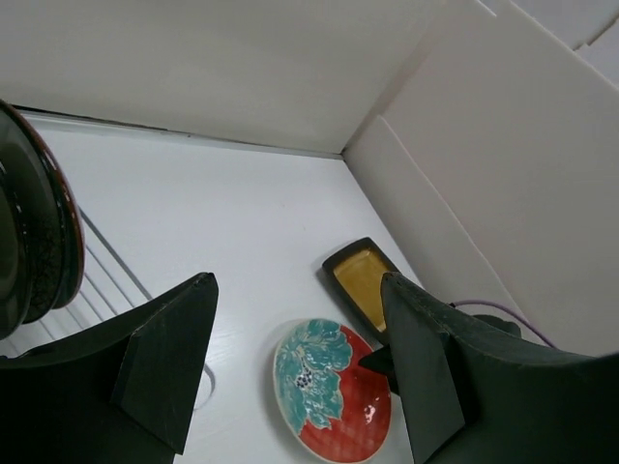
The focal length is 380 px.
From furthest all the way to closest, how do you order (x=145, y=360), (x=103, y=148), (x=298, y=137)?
(x=298, y=137)
(x=103, y=148)
(x=145, y=360)

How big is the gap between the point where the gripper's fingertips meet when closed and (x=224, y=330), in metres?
0.426

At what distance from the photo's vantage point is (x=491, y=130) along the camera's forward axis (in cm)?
80.1

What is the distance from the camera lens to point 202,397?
47.1 cm

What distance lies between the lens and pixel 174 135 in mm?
727

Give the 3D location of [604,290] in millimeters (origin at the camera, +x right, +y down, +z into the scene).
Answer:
(530, 96, 680)

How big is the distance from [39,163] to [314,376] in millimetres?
438

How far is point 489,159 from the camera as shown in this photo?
2.659ft

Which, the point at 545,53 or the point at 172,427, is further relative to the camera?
the point at 545,53

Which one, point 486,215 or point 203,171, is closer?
point 203,171

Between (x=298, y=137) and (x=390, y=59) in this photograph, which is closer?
(x=390, y=59)

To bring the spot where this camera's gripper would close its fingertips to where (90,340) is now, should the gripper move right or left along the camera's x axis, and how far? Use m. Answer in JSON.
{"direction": "left", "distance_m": 0.042}

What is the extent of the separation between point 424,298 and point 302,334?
505 mm

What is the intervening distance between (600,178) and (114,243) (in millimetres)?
813

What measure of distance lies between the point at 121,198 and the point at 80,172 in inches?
2.69

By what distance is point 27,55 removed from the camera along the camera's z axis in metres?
0.520

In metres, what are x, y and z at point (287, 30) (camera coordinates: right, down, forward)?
(-0.044, -0.375, 0.681)

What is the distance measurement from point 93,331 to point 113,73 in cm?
64.0

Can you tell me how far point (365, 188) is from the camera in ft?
3.477

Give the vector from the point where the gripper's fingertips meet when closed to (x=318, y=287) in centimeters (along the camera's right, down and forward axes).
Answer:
(1.8, 7.6, 55.0)

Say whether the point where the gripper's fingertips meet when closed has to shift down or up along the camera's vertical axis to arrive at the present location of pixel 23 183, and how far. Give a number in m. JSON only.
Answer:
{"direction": "up", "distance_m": 0.059}

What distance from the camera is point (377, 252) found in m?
0.833

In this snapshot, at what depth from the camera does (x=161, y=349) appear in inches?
3.76

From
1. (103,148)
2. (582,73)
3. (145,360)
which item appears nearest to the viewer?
(145,360)

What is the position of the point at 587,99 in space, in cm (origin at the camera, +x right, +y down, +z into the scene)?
(49.5, -24.9, 67.3)

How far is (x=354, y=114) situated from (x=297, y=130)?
0.546 feet

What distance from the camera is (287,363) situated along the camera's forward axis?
1.802ft
